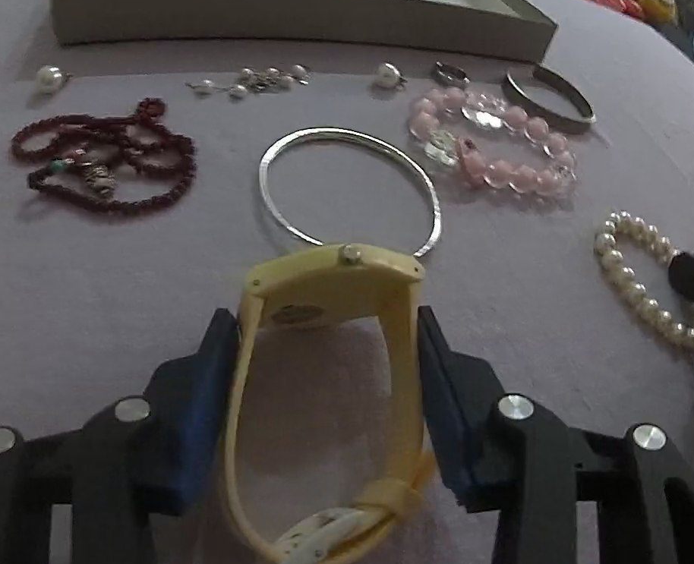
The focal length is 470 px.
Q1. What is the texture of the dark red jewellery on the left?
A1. It has a bumpy texture made up of many small beads strung together.

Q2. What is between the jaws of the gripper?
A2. A yellow watch with its strap fastened in a loop is between the jaws.

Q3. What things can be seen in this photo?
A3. A yellow watch, a silver bangle, beaded and pearl jewellery, a dark cuff, a grey box or tray and a black gripper are on or above a pale cloth.

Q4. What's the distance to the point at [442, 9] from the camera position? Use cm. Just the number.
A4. 24.1

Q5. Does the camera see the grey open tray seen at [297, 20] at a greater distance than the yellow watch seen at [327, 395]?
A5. yes

